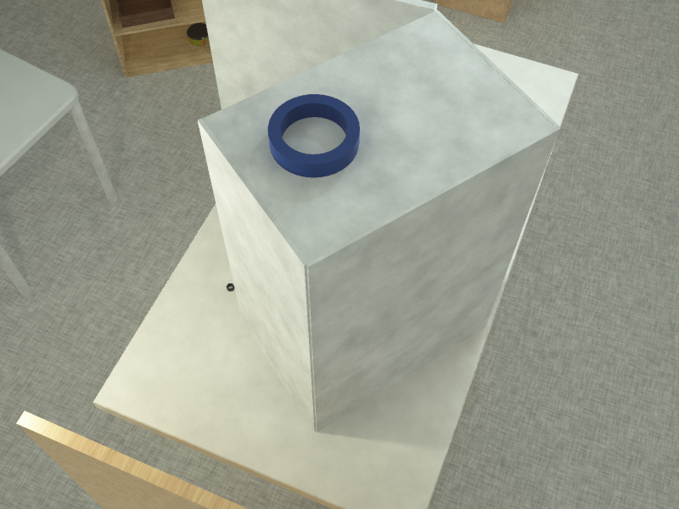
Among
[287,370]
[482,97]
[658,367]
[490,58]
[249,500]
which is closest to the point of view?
[482,97]

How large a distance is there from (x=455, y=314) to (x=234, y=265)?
1.141ft

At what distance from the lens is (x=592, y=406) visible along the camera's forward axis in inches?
79.55

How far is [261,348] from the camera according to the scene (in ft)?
4.279

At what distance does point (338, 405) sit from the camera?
47.42 inches

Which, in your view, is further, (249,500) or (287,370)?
(249,500)

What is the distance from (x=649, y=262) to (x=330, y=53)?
4.861ft

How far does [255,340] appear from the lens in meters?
1.320

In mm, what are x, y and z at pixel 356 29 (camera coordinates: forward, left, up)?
(1084, -23, 317)

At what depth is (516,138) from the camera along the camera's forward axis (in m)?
0.897

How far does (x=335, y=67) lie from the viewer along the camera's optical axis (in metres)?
0.956

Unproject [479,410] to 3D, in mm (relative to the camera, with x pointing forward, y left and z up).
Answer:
(2014, -364, -407)

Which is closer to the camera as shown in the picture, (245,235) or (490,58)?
(245,235)

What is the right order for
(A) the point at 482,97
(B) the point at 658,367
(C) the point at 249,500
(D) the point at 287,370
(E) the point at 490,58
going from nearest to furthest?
(A) the point at 482,97
(D) the point at 287,370
(E) the point at 490,58
(C) the point at 249,500
(B) the point at 658,367

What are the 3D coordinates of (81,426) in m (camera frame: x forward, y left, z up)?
(1.983, 0.665, -0.442)

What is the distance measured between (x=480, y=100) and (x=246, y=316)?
559 mm

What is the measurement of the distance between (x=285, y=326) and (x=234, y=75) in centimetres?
45.2

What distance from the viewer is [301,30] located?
1.120 m

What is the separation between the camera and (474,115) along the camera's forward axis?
0.916 meters

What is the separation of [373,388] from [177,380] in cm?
32.9

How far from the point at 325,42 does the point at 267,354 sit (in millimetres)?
509

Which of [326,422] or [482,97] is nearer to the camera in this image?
[482,97]

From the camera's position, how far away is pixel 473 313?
1.247 metres
